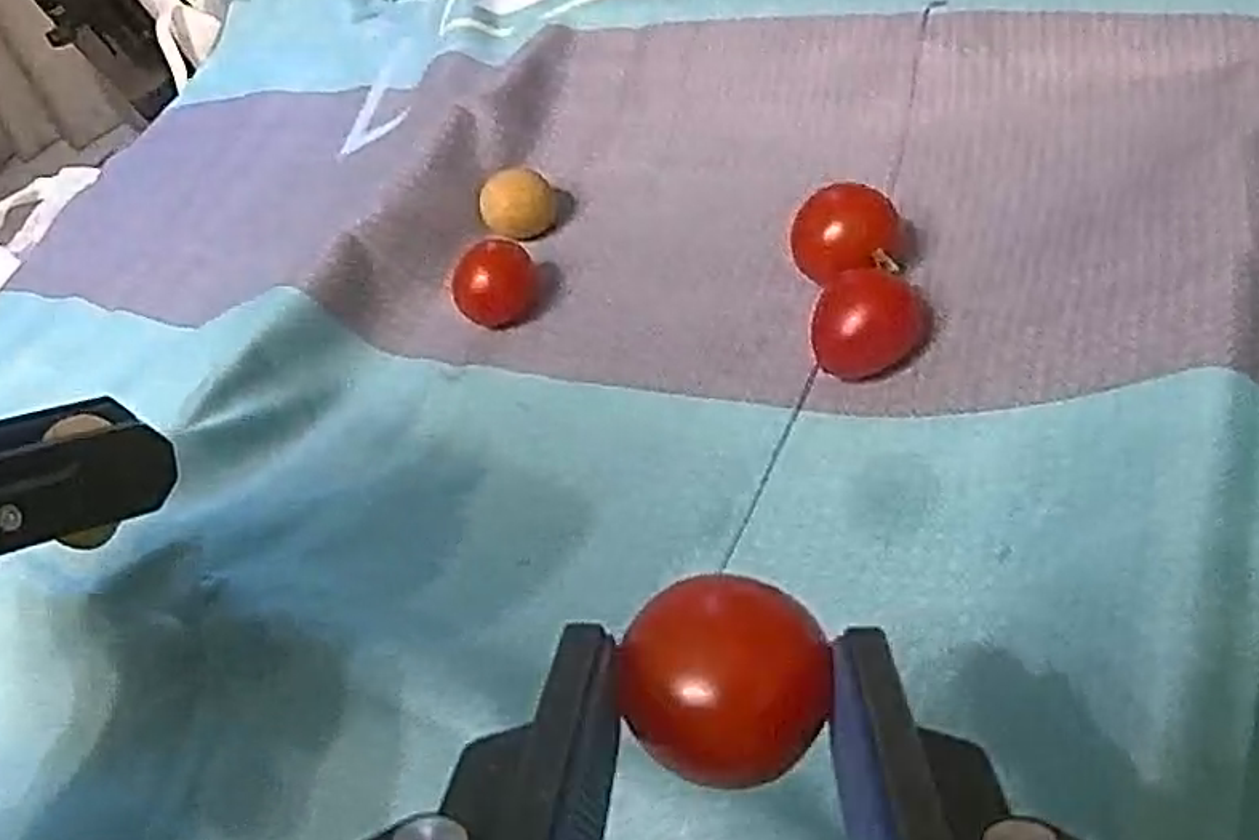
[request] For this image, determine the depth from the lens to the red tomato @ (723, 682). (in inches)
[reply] It's roughly 4.4 in from the lens.
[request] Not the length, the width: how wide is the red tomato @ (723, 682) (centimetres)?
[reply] 2.6 cm
